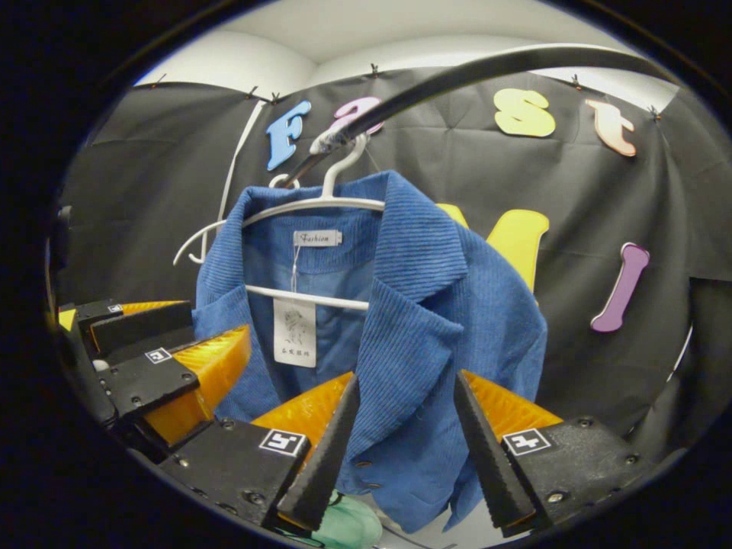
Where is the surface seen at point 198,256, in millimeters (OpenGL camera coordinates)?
(-657, 81, -784)

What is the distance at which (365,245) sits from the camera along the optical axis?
0.732 feet

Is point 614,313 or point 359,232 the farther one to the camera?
point 614,313

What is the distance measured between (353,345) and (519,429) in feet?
0.627

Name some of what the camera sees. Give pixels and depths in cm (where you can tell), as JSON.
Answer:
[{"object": "blue corduroy jacket", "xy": [435, 321], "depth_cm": 16.4}, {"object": "black rail", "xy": [496, 65]}, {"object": "green hamper", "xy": [343, 526]}, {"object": "empty white hanger", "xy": [197, 236]}]

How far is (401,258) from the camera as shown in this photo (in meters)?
0.176

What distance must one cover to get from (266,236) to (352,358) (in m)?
0.174

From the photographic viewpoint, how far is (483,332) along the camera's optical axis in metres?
0.158

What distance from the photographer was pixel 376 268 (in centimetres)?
18.3

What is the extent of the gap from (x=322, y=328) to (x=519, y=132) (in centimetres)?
77.0

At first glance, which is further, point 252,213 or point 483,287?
point 252,213

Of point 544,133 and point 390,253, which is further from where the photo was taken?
point 544,133

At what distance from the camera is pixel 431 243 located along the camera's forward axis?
172mm

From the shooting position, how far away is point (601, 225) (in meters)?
0.404

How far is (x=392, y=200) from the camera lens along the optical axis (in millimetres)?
178

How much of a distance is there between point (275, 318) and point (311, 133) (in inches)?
31.85

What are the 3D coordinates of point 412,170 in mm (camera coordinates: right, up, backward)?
(121, 331, -618)

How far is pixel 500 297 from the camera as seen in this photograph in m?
0.156
